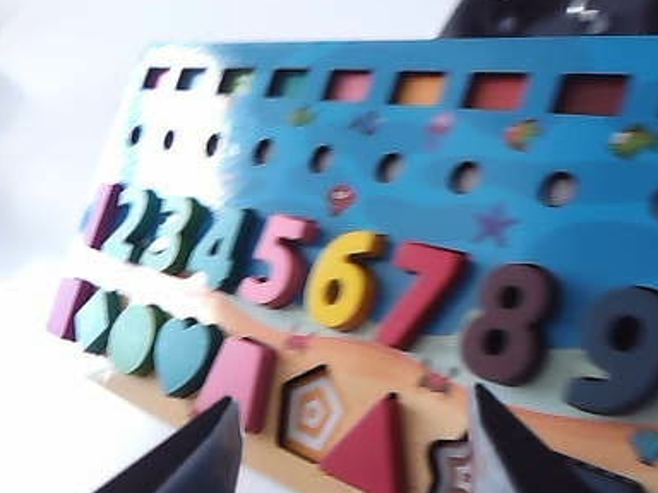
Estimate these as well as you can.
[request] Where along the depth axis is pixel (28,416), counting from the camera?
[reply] about 0.405 m
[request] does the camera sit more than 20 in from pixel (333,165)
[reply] nope
